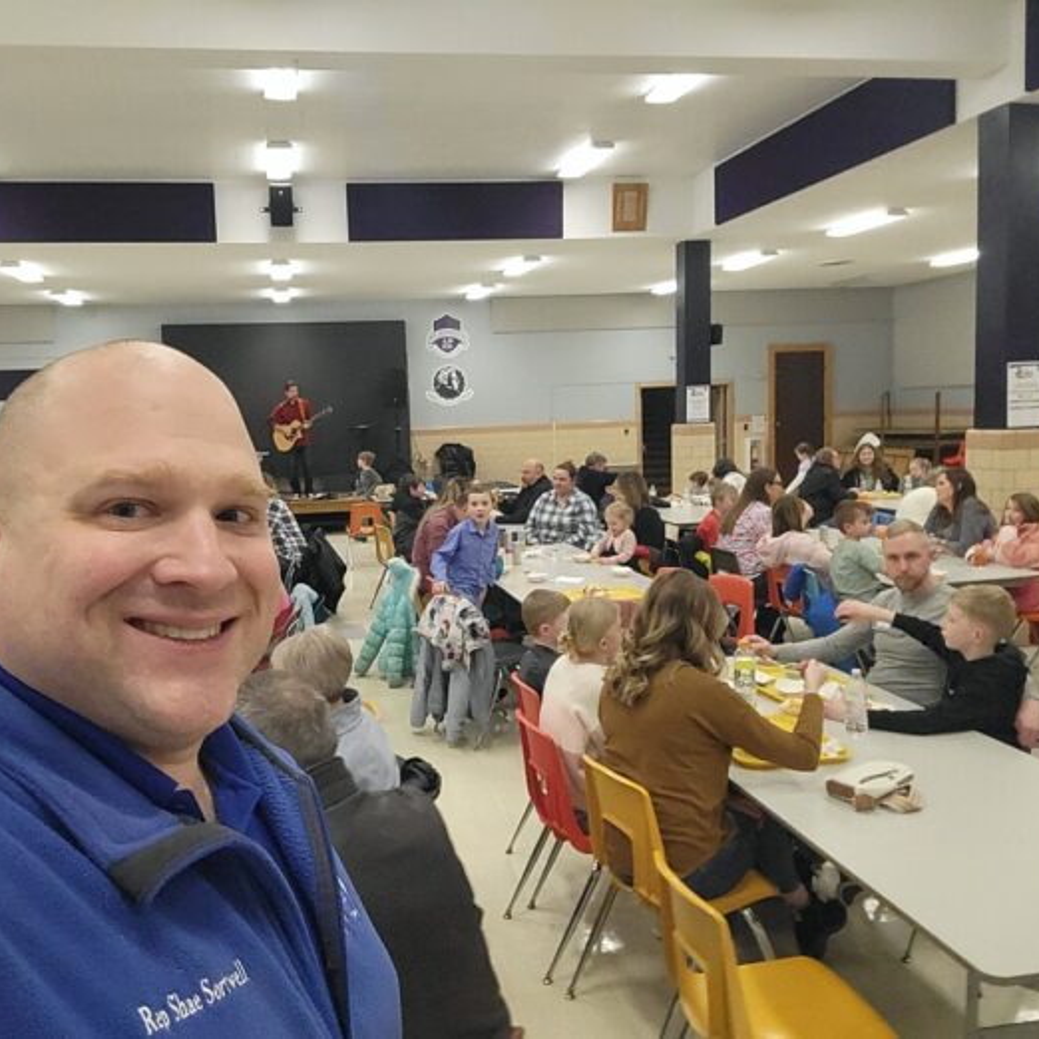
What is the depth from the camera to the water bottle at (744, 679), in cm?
334.8
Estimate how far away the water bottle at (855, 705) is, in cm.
293.0
